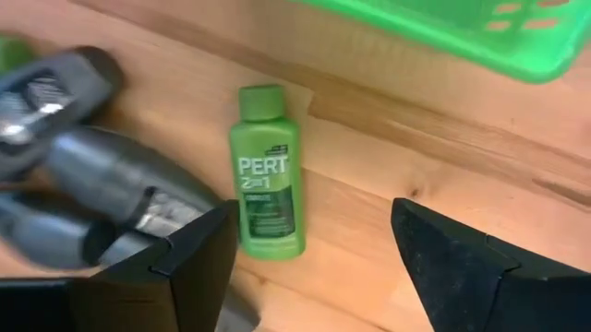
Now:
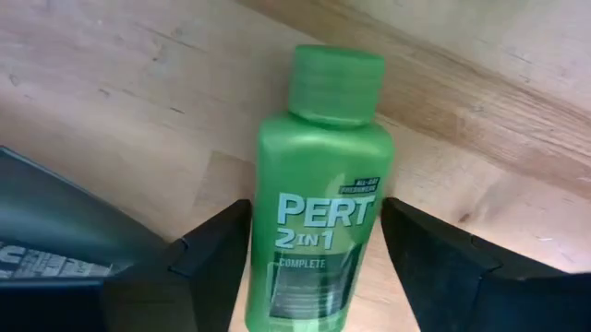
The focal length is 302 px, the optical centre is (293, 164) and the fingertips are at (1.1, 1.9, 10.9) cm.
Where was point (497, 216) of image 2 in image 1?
[437, 192]
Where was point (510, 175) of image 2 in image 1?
[438, 163]
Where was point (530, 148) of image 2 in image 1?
[448, 146]
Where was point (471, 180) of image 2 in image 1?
[412, 166]
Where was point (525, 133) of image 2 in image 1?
[442, 136]
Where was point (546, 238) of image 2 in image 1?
[476, 208]
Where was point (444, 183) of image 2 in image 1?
[392, 167]
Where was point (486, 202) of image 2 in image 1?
[426, 182]
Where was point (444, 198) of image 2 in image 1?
[393, 177]
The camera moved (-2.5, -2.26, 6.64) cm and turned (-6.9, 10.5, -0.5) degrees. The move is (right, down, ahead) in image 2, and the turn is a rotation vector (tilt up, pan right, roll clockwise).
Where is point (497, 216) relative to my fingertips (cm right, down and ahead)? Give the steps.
Same point in image 1: (437, 192)
Lens distortion: small
Corrected for the turn = (437, 192) rotated by (6.9, -10.5, 0.5) degrees = (373, 156)
Shift in x = 373 - 497 = -124 px
Pixels from centre = 373 - 293 = 80 px
Depth = (focal length * move right - pixels from centre * move ahead) / shift = (302 * (-2.5) - 80 * 6.64) / (-124) = (-755 - 531.2) / (-124) = -1286.2 / (-124) = 10.4 cm
Right of the camera = (x - centre x) * depth / focal length = (497 - 293) * 10.4 / 302 = 7.0 cm
Down from the camera = (y - centre y) * depth / focal length = (216 - 164) * 10.4 / 302 = 1.8 cm
From the fingertips = (right, down, depth) - fingertips = (7.0, 1.8, 10.4) - (1.1, 1.9, 10.9) = (5.9, -0.1, -0.5) cm
Is that point where the fingertips would close? no
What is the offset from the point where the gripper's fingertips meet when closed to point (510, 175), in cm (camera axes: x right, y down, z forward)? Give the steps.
Same point in image 1: (438, 163)
Lens distortion: small
Corrected for the turn = (438, 163) rotated by (6.9, -10.5, 0.5) degrees = (376, 129)
Shift in x = 376 - 510 = -134 px
Pixels from centre = 376 - 293 = 83 px
Depth = (focal length * move right - pixels from centre * move ahead) / shift = (302 * (-2.5) - 83 * 6.64) / (-134) = (-755 - 551.12) / (-134) = -1306.12 / (-134) = 9.7 cm
Right of the camera = (x - centre x) * depth / focal length = (510 - 293) * 9.7 / 302 = 7.0 cm
Down from the camera = (y - centre y) * depth / focal length = (175 - 164) * 9.7 / 302 = 0.4 cm
From the fingertips = (right, down, depth) - fingertips = (7.0, 0.4, 9.7) - (1.1, 1.9, 10.9) = (5.9, -1.5, -1.2) cm
Is that point where the fingertips would close? no
